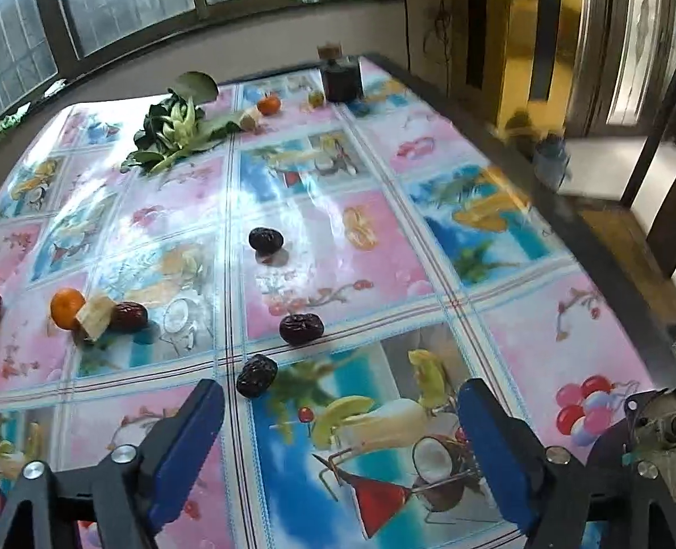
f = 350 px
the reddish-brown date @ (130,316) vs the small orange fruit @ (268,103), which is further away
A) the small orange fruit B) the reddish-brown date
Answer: A) the small orange fruit
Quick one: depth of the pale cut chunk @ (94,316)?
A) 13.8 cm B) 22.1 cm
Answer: B) 22.1 cm
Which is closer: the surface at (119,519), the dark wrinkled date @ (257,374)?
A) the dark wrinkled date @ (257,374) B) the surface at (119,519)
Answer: B) the surface at (119,519)
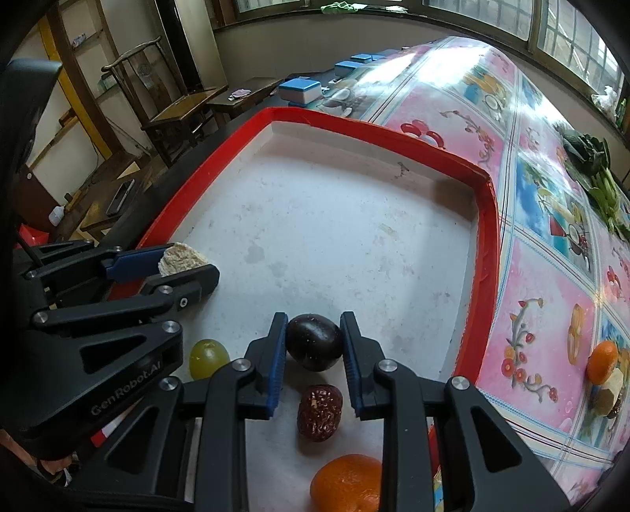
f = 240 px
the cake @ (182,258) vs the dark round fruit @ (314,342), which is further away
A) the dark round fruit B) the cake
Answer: B) the cake
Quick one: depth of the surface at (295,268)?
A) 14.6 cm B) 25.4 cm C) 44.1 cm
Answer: A) 14.6 cm
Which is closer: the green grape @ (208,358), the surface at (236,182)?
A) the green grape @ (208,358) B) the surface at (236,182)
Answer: A) the green grape @ (208,358)
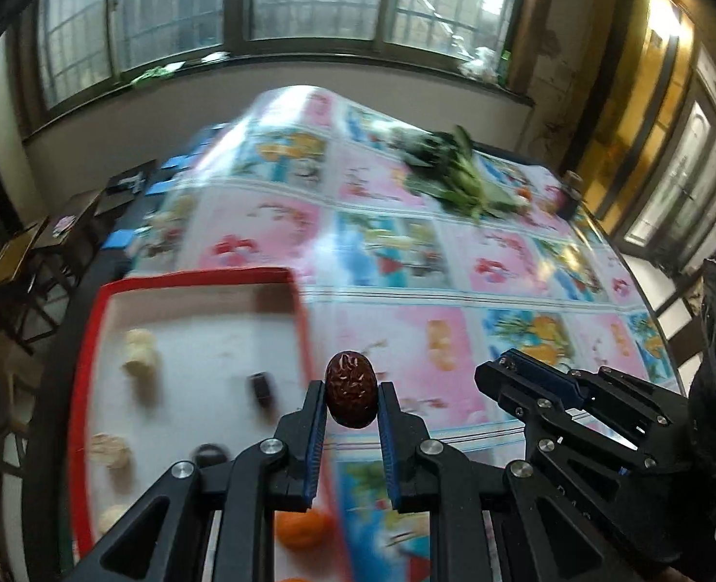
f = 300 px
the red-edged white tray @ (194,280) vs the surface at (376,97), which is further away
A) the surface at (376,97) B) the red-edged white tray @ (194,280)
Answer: A) the surface at (376,97)
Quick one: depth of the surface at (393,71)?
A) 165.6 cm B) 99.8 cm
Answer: B) 99.8 cm
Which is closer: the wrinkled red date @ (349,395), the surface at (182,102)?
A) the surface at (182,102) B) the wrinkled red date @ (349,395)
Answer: B) the wrinkled red date @ (349,395)
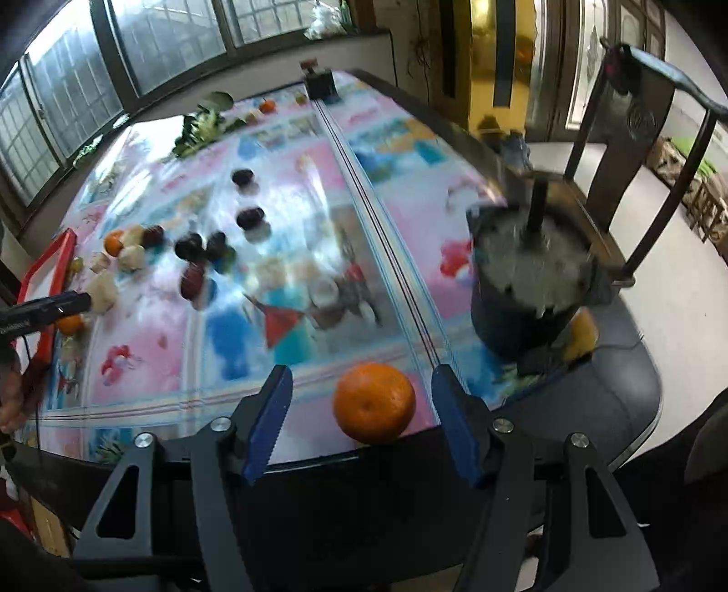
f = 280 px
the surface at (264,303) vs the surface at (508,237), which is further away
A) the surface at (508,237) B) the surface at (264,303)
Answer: B) the surface at (264,303)
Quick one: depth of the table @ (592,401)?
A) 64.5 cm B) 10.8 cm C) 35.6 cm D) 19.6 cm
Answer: B) 10.8 cm
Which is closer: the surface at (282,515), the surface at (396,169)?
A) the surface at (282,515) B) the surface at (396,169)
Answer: A) the surface at (282,515)
